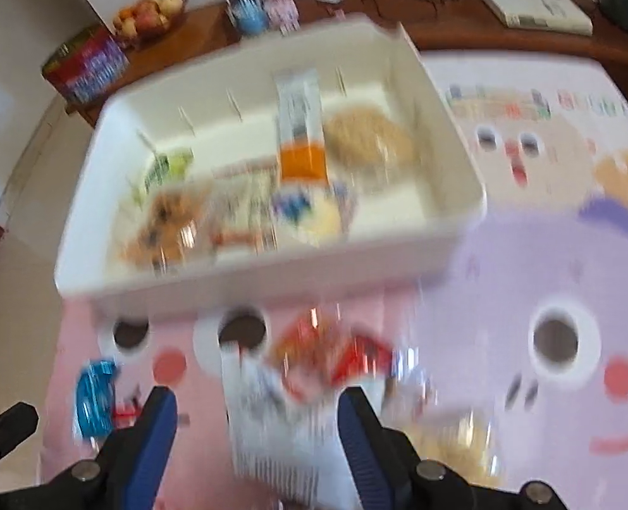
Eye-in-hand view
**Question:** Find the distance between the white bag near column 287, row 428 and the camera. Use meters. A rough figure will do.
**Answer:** 0.18 m from the camera.

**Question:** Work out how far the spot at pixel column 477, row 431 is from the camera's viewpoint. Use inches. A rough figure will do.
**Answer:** Around 8 in.

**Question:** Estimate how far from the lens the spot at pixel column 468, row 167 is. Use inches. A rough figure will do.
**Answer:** Looks like 9 in.

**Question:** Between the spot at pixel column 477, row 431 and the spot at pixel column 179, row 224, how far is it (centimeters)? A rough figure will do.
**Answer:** ~26 cm

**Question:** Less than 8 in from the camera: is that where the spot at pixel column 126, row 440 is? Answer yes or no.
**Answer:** yes

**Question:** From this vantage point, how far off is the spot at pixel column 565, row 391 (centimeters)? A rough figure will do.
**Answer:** About 22 cm.

